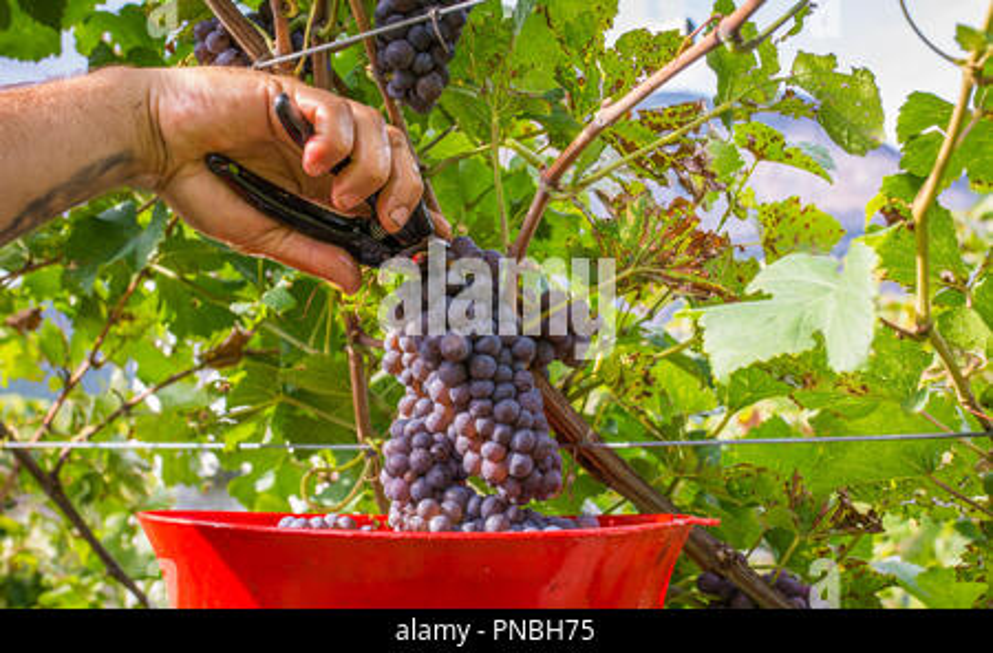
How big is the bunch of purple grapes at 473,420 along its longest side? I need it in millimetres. 162
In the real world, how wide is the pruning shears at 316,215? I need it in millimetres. 50
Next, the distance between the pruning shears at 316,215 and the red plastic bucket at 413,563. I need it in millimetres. 237
